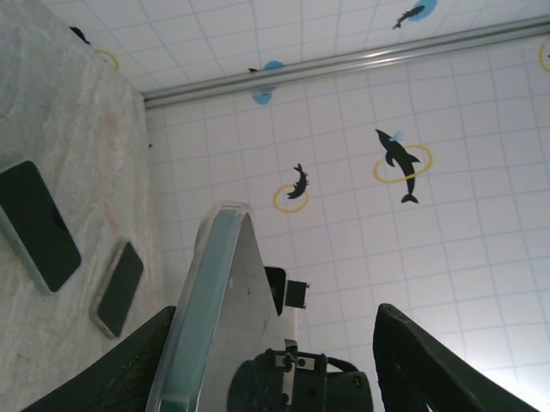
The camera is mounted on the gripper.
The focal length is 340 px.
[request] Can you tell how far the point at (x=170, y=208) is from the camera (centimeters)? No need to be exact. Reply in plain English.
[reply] Roughly 80 cm.
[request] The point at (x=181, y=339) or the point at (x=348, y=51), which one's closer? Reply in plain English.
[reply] It looks like the point at (x=181, y=339) is nearer.
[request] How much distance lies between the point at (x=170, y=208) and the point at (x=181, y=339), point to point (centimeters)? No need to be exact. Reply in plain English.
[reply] Straight line: 76 cm.
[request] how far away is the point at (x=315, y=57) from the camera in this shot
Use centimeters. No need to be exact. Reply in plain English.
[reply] Roughly 77 cm from the viewpoint.
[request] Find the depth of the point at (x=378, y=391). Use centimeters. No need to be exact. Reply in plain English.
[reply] The camera is 74 cm from the point at (x=378, y=391).
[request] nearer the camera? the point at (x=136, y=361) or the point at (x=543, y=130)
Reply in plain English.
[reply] The point at (x=136, y=361) is closest.
